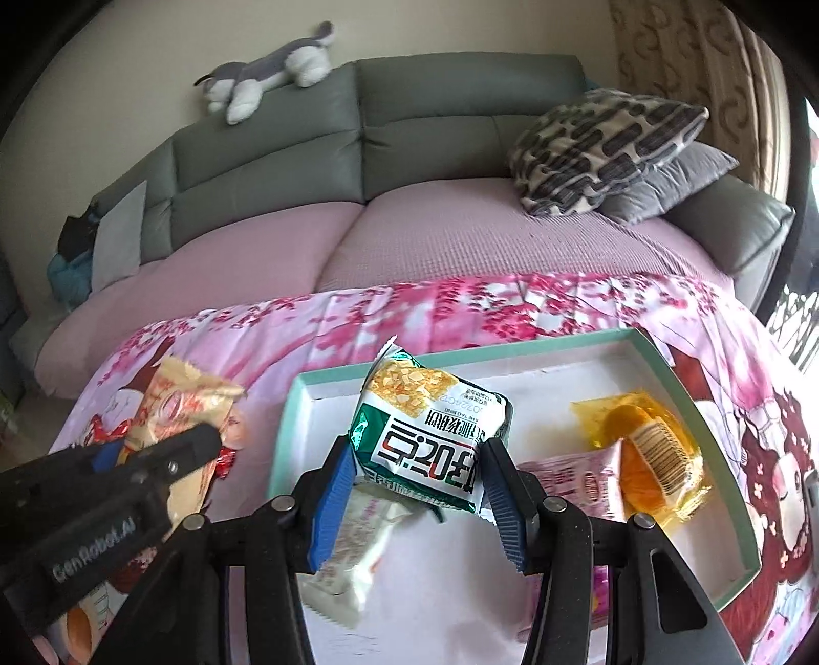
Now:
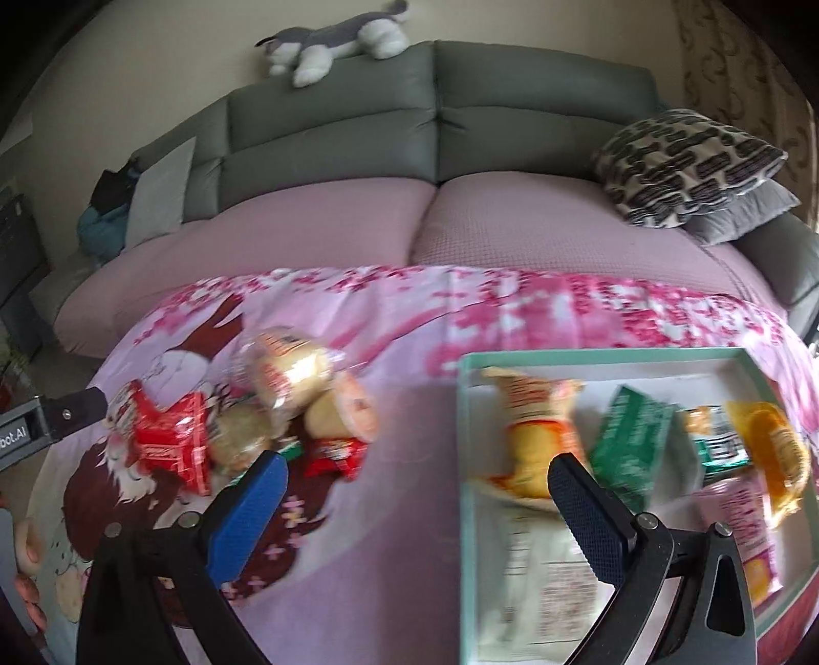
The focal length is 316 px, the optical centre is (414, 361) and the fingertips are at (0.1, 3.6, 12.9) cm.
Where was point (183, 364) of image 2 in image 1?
[130, 399]
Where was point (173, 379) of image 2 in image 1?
[123, 411]
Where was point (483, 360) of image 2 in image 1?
[310, 378]
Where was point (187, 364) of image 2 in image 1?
[132, 399]
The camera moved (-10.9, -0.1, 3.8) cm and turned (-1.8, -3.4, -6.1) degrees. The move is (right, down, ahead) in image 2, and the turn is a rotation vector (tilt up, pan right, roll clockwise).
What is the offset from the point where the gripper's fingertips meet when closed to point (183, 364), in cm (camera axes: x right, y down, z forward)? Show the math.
Same point in image 1: (130, 399)
Lens distortion: too large to triangulate
Depth by eye ≈ 24.9 cm
Right of the camera ≈ -22.7 cm
Down from the camera ≈ 0.4 cm
Offset = (right, down, depth) − fingertips = (-22.7, 0.4, 24.9) − (0.1, 3.6, 12.9) = (-22.8, -3.2, 12.0) cm
Is that point where the fingertips would close? no
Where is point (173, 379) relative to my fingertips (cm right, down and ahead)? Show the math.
Same point in image 1: (123, 411)
Lens distortion: too large to triangulate
Depth by eye ≈ 23.8 cm
Right of the camera ≈ -23.2 cm
Down from the camera ≈ 1.8 cm
Offset = (right, down, depth) − fingertips = (-23.2, 1.8, 23.8) − (0.1, 3.6, 12.9) = (-23.3, -1.8, 10.9) cm
Is that point where the fingertips would close? no
